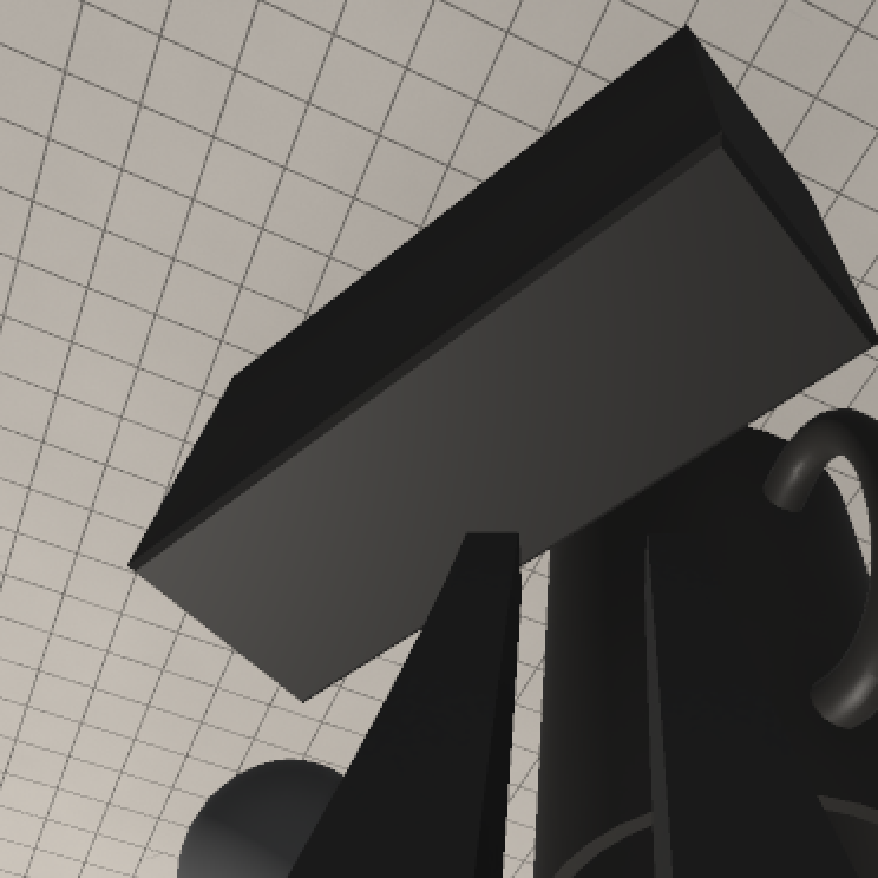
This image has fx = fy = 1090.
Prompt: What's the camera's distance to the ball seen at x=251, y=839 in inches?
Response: 11.5 inches

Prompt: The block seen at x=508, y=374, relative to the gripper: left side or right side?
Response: left

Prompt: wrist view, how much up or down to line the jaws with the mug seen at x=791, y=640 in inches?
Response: 3.3 inches down

